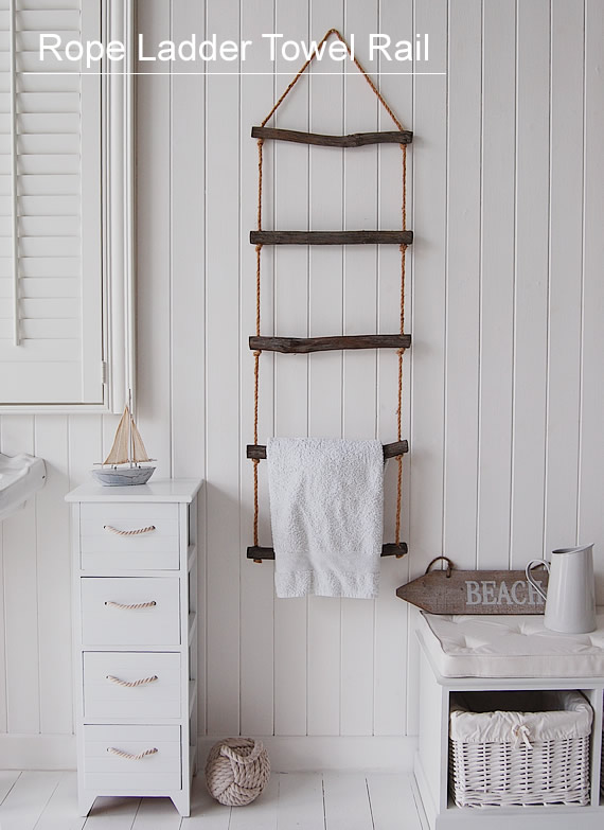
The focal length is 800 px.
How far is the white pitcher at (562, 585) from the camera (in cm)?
200.4
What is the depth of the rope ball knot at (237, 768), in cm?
208.0
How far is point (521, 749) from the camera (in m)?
1.907
